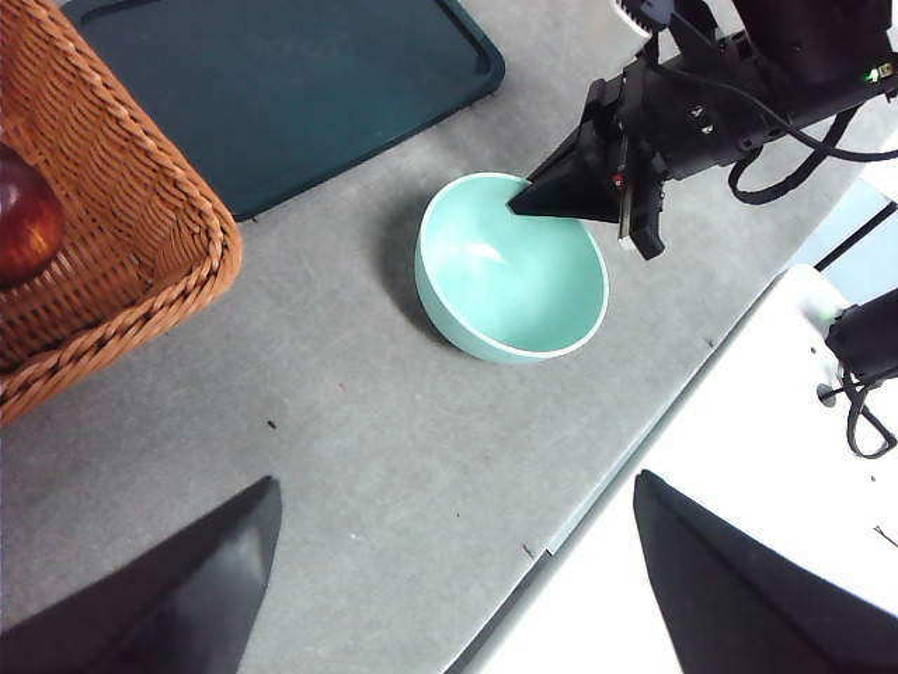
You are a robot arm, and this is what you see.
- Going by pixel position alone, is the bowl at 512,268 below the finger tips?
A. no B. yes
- A
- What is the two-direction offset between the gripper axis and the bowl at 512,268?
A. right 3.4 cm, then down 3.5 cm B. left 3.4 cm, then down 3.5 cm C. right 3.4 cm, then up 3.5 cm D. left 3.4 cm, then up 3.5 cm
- A
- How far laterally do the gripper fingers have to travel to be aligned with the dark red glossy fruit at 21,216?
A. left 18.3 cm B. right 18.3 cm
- A
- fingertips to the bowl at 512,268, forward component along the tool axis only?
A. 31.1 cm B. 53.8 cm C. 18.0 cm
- A
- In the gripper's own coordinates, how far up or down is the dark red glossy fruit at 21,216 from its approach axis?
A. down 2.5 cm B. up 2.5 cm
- B
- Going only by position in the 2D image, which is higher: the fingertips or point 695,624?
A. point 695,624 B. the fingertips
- B
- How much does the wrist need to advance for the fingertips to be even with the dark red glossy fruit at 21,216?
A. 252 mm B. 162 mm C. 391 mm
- B
